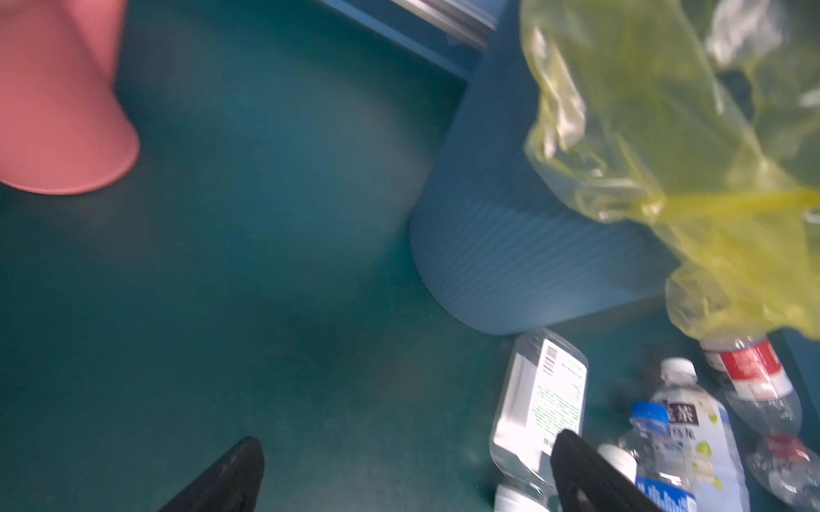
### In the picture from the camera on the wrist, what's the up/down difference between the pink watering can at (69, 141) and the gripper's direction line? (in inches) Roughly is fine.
Viewed through the wrist-mounted camera, the pink watering can at (69, 141) is displaced vertically from the gripper's boresight by 3 inches up.

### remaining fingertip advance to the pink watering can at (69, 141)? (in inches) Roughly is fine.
For the fingertips to be even with the pink watering can at (69, 141), the arm must advance 6 inches.

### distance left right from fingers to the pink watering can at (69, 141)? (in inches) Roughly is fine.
For the fingers to line up with the pink watering can at (69, 141), the hand should shift 9 inches to the left.

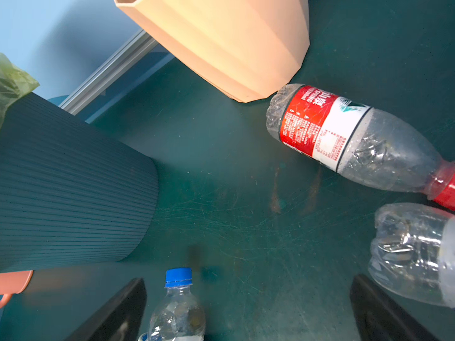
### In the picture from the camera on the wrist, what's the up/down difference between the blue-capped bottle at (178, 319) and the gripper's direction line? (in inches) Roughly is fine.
Viewed through the wrist-mounted camera, the blue-capped bottle at (178, 319) is displaced vertically from the gripper's boresight by 5 inches down.

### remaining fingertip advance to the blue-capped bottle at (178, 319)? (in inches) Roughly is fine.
For the fingertips to be even with the blue-capped bottle at (178, 319), the arm must advance 3 inches.

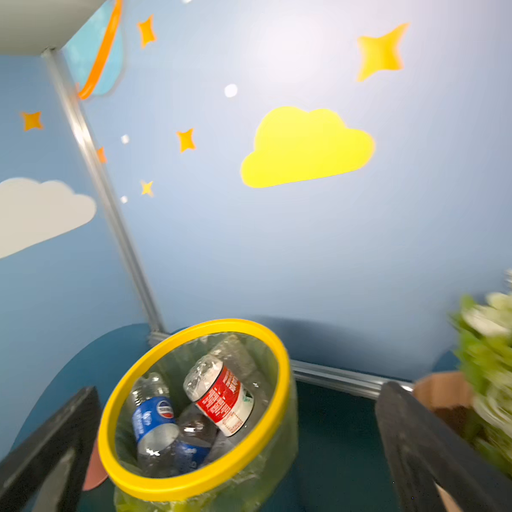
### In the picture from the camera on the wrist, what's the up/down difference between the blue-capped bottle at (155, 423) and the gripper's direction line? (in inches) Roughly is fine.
Viewed through the wrist-mounted camera, the blue-capped bottle at (155, 423) is displaced vertically from the gripper's boresight by 12 inches down.

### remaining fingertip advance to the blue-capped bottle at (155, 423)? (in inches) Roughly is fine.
For the fingertips to be even with the blue-capped bottle at (155, 423), the arm must advance 7 inches.

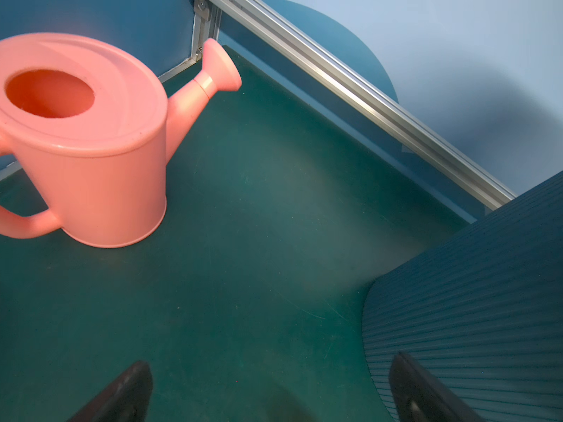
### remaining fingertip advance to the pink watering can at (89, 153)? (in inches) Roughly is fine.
For the fingertips to be even with the pink watering can at (89, 153), the arm must advance 3 inches.

